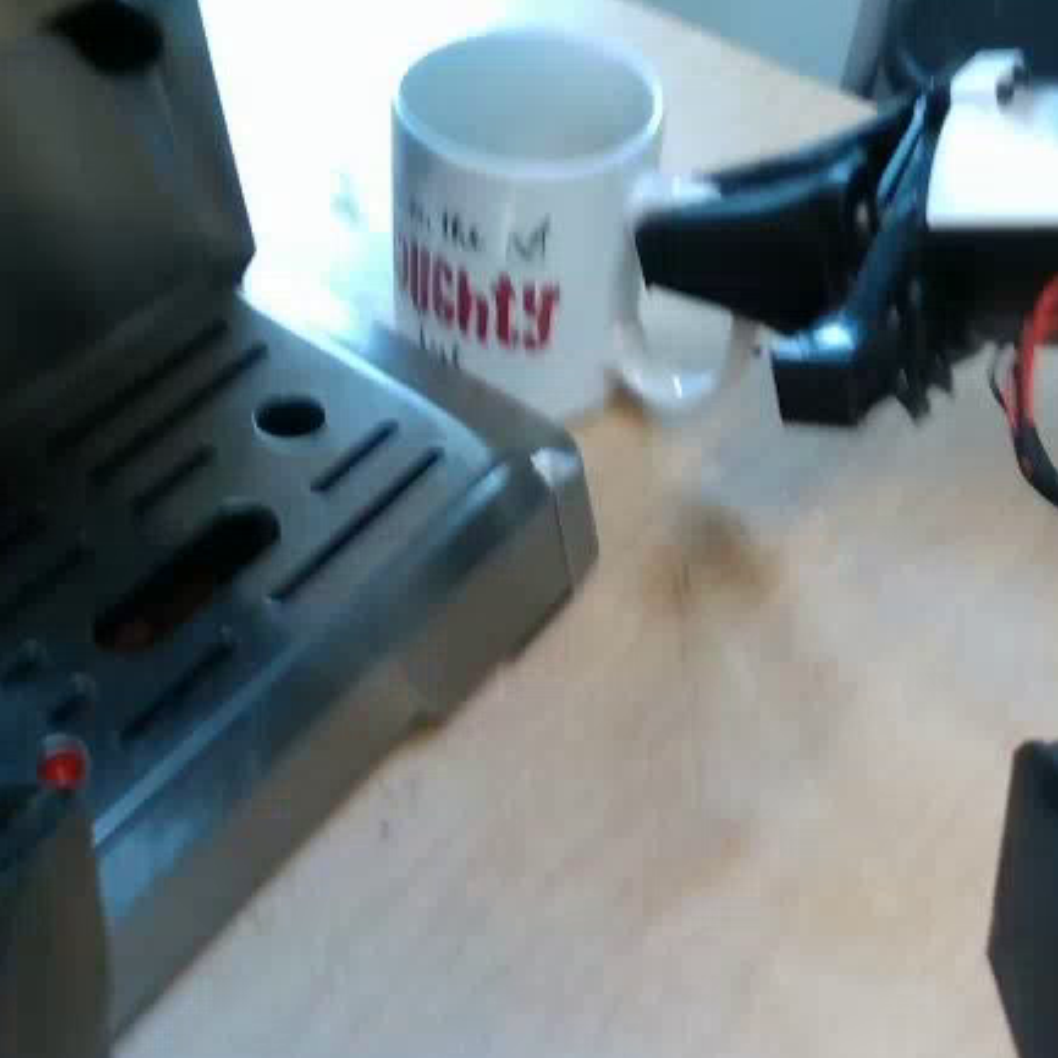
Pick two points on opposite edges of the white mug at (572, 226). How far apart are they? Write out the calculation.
Real span ≈ 12.0 cm
Edges: (566, 33), (578, 416)
Span in the image = √((578 - 566)² + (416 - 33)²) = 383 px
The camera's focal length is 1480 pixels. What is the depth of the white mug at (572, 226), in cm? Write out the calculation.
Depth = focal length × real span / span in the image = 1480 × 12.0 / 383 = 46.4 cm
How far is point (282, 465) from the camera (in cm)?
38.1
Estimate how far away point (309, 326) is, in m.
0.419
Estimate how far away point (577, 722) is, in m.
0.404
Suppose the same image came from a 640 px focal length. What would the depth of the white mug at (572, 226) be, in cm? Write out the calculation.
Depth = focal length × real span / span in the image = 640 × 12.0 / 383 = 20.1 cm
